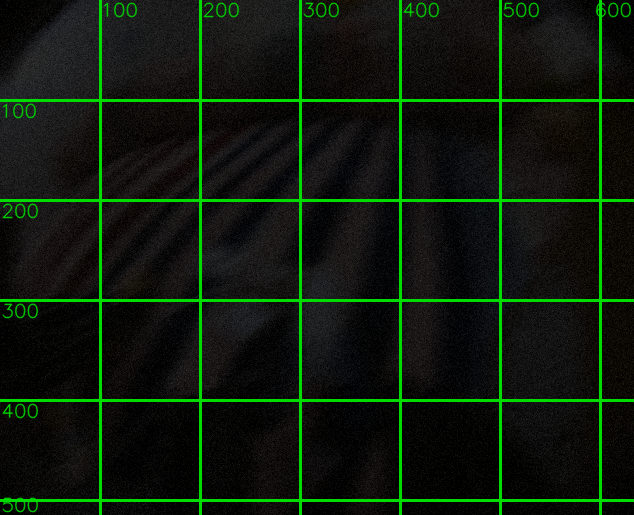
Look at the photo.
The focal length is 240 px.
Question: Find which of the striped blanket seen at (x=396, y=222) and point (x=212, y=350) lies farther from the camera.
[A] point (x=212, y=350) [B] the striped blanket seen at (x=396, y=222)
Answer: [B]

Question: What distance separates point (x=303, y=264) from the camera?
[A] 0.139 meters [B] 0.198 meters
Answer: [B]

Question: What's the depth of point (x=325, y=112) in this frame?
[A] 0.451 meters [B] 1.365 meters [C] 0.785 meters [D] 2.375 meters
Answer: [A]

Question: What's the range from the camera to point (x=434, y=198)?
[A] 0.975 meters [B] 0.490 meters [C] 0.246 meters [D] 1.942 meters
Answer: [C]

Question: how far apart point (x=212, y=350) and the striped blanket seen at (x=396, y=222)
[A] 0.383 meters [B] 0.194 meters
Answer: [B]

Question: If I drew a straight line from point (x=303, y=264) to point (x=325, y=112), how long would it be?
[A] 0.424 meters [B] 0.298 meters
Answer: [A]

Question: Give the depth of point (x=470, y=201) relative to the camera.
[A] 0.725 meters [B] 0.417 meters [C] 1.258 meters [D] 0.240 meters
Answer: [D]

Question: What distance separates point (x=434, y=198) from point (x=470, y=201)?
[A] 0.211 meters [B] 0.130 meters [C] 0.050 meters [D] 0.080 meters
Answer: [C]

